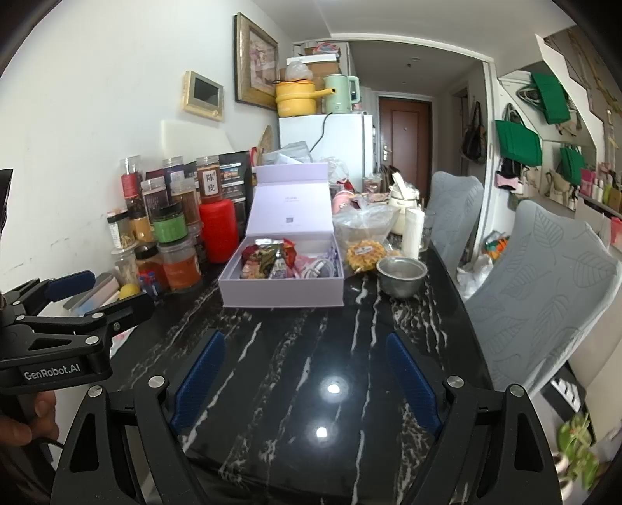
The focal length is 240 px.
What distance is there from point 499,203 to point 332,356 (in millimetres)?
2140

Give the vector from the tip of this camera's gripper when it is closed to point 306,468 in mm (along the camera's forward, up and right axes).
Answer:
(47, -166, 0)

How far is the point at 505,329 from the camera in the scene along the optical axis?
16.74 inches

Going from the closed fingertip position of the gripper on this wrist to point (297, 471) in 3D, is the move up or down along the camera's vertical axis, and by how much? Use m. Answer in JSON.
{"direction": "down", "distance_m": 0.169}

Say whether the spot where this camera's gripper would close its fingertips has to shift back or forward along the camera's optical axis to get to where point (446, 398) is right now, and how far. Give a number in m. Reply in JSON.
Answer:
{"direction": "back", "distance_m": 0.062}

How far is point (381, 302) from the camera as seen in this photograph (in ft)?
1.387

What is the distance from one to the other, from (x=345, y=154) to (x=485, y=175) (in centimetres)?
133.8

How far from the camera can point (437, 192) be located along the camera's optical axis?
913 millimetres

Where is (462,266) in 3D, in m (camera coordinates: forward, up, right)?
(1.891, -0.008, 1.457)

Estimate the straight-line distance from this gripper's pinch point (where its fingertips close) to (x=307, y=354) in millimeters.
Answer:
214

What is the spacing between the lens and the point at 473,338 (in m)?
0.313

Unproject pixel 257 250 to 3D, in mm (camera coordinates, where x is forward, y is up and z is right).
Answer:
(491, 31, -101)

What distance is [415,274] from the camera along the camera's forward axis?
1.444 ft

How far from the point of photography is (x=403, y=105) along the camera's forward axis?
120.38 inches

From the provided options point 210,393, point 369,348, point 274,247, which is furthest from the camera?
point 274,247

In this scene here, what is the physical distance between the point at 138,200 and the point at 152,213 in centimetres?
12.3

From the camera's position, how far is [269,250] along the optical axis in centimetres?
47.2

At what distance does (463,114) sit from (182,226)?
135.25 inches

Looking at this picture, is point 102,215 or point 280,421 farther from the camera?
point 102,215

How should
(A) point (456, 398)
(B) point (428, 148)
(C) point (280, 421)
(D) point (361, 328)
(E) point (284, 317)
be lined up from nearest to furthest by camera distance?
(A) point (456, 398)
(C) point (280, 421)
(D) point (361, 328)
(E) point (284, 317)
(B) point (428, 148)

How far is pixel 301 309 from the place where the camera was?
0.417m

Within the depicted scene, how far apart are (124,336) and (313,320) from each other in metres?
0.354

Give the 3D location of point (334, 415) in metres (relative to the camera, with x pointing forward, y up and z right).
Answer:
(0.234, -0.171, 0.033)

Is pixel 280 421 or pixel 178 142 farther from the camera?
pixel 178 142

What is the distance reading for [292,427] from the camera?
222mm

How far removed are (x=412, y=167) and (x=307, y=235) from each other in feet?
12.386

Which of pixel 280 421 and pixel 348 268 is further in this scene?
pixel 348 268
